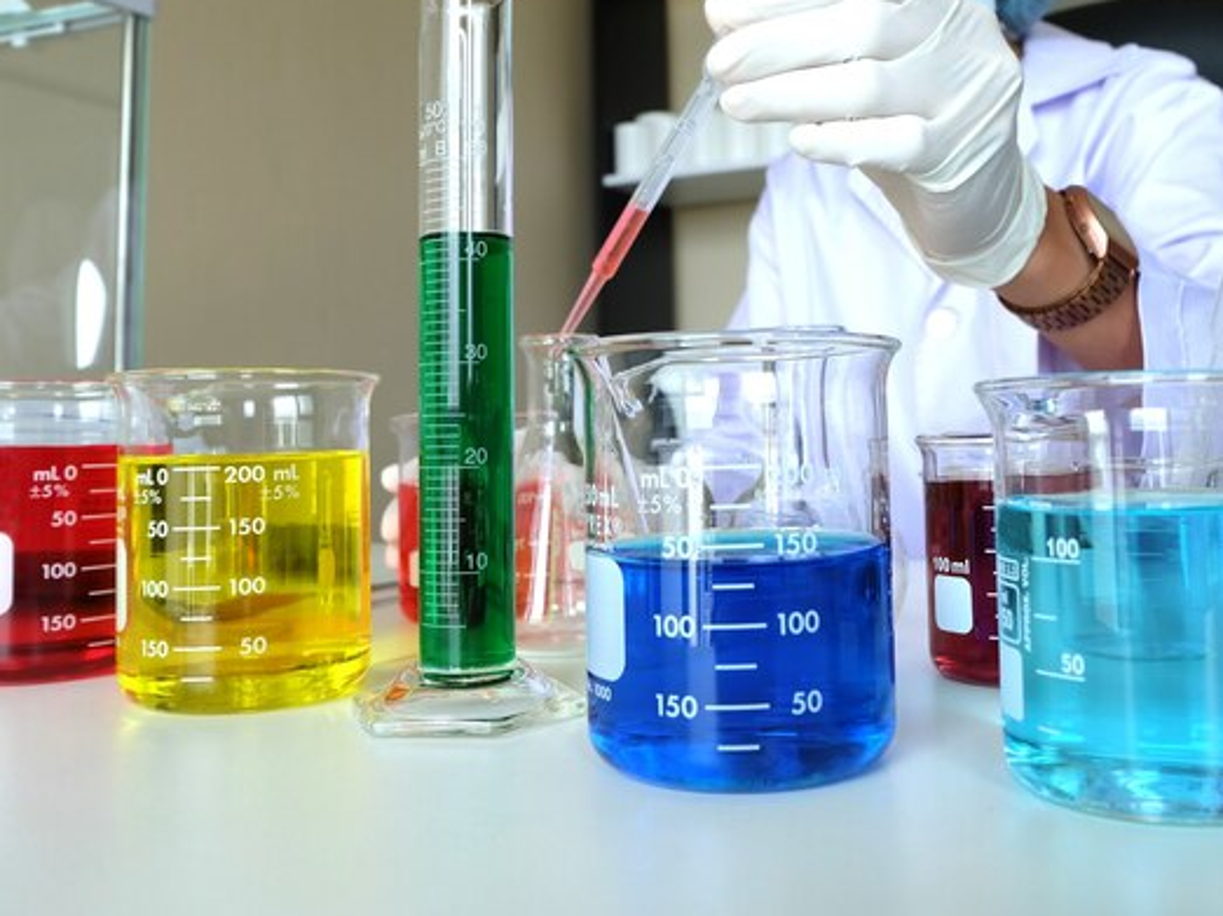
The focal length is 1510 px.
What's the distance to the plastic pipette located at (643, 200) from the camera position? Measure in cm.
47.8
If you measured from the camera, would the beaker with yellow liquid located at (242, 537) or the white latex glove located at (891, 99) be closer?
beaker with yellow liquid
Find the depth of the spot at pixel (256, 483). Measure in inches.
17.2
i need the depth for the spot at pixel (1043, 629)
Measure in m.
0.342
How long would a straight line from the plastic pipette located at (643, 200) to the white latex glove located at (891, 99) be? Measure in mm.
94
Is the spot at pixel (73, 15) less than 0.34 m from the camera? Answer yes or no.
no
